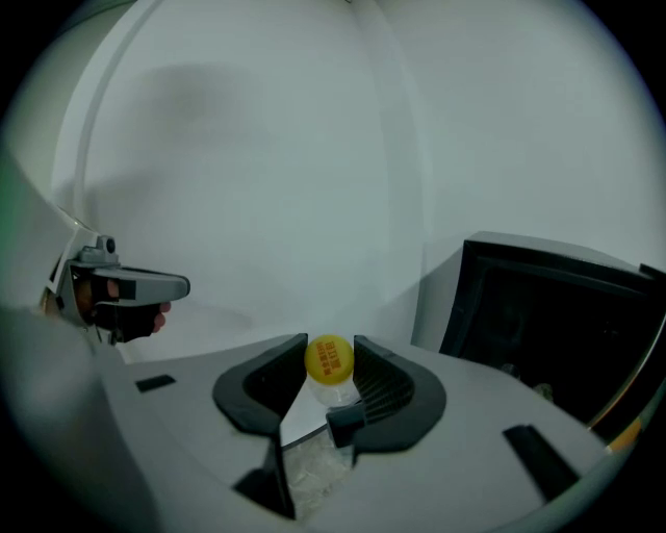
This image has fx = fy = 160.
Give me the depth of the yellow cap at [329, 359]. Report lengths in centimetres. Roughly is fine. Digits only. 10
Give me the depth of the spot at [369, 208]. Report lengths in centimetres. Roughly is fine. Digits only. 53
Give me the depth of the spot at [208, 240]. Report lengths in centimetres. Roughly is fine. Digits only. 28
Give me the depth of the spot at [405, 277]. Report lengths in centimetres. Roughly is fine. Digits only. 59
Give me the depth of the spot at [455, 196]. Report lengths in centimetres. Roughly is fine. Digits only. 42
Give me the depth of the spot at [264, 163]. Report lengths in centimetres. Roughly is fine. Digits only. 32
